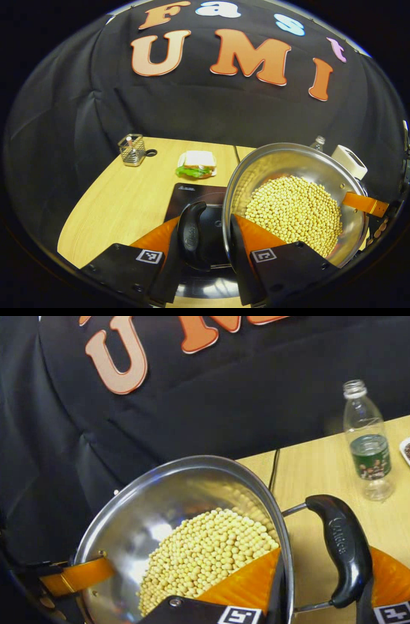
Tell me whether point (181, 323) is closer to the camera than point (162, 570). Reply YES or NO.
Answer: NO
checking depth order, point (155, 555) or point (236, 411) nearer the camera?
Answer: That's point (155, 555).
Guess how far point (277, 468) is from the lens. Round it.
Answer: Estimated at 0.56 m.
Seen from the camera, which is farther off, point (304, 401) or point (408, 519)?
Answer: That's point (304, 401).
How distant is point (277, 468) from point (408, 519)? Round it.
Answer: About 0.34 m apart.
